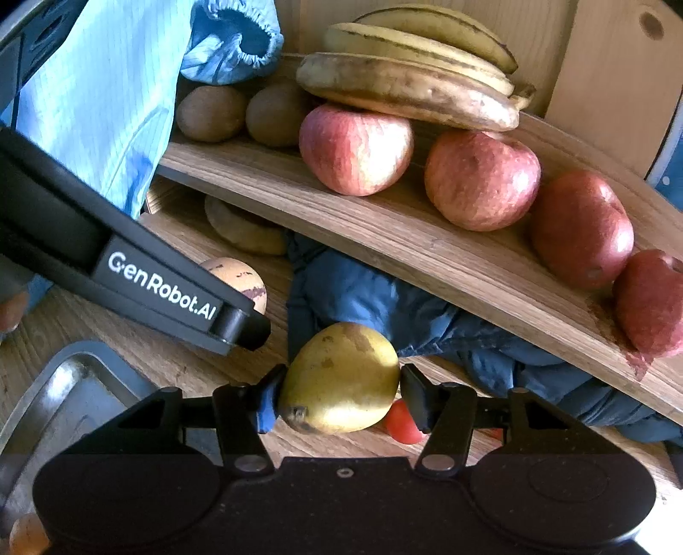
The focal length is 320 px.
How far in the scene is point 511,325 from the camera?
0.485 feet

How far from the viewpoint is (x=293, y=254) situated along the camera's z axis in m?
0.220

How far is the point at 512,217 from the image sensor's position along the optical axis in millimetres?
155

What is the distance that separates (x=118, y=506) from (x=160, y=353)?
0.167 meters

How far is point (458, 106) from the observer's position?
0.123 metres

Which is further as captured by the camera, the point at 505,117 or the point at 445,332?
the point at 445,332

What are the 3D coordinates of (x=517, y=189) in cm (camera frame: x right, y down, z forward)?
(8.8, -5.4, 14.1)

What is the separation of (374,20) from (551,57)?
0.398ft

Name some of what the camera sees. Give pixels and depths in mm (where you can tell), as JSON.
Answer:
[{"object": "red cherry tomato", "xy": [401, 423], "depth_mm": 156}, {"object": "steel tray", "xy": [64, 393]}, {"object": "crumpled blue cloth", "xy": [384, 308], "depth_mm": 183}]

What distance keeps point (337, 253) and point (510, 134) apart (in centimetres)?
13.9

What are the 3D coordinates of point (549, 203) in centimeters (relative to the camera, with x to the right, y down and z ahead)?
(11.4, -5.1, 14.8)

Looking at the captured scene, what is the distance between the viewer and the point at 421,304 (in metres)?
0.176

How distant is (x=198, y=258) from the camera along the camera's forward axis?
0.237 meters

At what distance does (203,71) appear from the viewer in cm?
18.7

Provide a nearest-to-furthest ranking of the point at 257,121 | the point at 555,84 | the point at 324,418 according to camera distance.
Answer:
1. the point at 324,418
2. the point at 555,84
3. the point at 257,121

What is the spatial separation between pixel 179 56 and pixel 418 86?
18.5cm

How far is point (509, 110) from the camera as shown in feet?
0.423

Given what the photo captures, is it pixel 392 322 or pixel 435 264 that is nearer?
pixel 435 264
